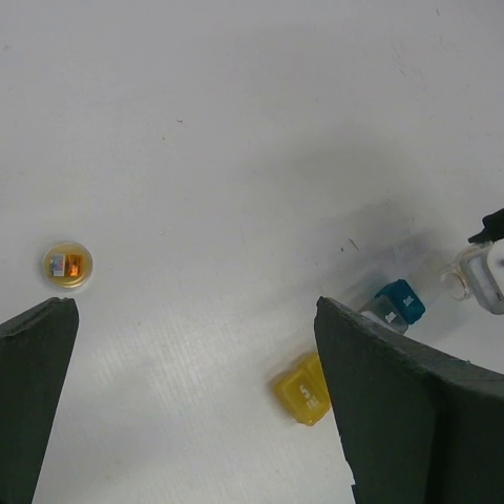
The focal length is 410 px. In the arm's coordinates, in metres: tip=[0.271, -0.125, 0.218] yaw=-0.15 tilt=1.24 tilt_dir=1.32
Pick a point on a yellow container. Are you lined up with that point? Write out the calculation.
Yellow container: pixel (300, 391)
Spot straight below the gripper: (127, 359)
Error right in the image: about 0.141 m
Error up in the image: about -0.022 m
Image right, in the arm's axes = (cos(yaw), sin(yaw)) = (cos(-0.15), sin(-0.15)) = (0.989, -0.149)
Image up, in the arm's axes = (-sin(yaw), cos(yaw)) = (0.149, 0.989)
Move = error right * image right + error up * image up = 0.141 * (0.989, -0.149) + (-0.022) * (0.149, 0.989) = (0.136, -0.043) m
New position = tip + move = (0.271, -0.125) + (0.136, -0.043) = (0.407, -0.168) m
Length of the move = sqrt(0.136^2 + (-0.043)^2) = 0.143 m
Lined up (within 0.02 m)? 0.143 >= 0.02, so no
